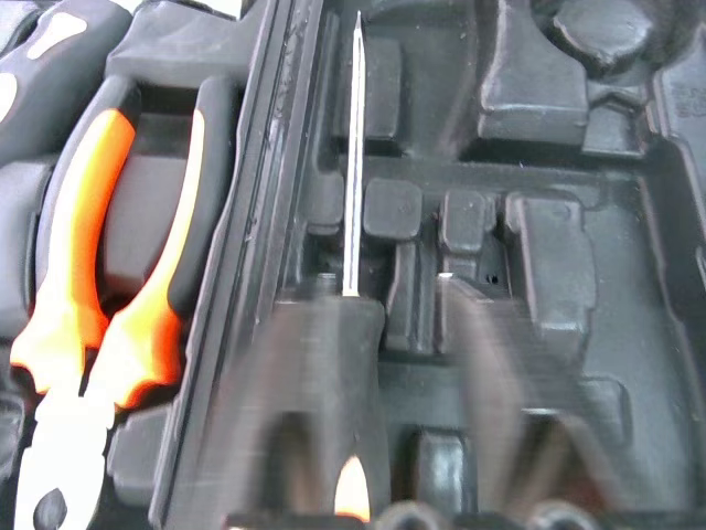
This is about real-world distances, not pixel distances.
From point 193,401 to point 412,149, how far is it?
103mm

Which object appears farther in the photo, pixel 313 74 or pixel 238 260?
pixel 313 74

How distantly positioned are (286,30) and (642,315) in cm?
14.4

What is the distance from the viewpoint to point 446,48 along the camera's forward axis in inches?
6.27

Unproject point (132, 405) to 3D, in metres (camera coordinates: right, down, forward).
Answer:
(-0.055, 0.035, 0.108)

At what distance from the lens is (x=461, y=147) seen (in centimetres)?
14.6

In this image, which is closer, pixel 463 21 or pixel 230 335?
pixel 230 335

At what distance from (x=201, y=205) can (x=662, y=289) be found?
0.139 metres

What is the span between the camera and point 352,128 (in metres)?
0.141

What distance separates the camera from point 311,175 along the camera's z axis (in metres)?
0.130

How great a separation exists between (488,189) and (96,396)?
12.8cm

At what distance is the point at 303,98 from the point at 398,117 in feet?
0.109

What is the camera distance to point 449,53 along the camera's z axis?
15.8 cm

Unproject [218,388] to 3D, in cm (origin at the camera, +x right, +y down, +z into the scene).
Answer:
(-3.2, 2.9, 10.5)

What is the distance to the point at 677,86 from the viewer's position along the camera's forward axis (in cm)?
13.4

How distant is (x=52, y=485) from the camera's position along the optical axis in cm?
10.0

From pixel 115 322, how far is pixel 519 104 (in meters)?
0.132

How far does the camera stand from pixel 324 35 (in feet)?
0.481

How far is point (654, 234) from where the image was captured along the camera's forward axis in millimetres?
136

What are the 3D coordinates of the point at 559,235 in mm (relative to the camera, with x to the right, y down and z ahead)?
(57, -8, 119)
